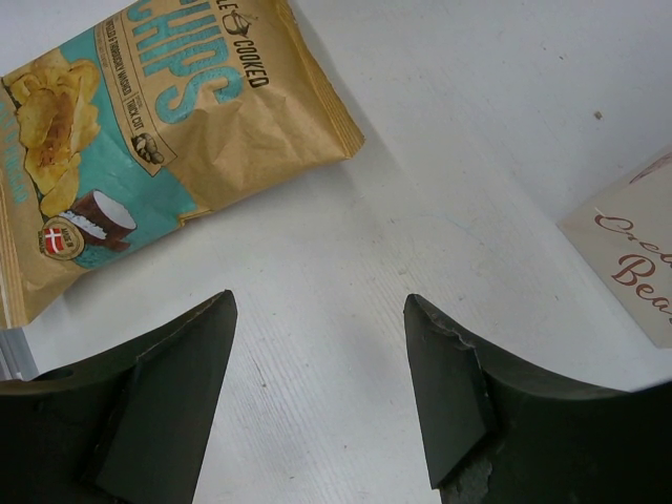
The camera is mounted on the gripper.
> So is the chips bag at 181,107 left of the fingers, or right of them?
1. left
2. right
1. left
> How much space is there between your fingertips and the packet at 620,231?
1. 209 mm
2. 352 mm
1. 209 mm
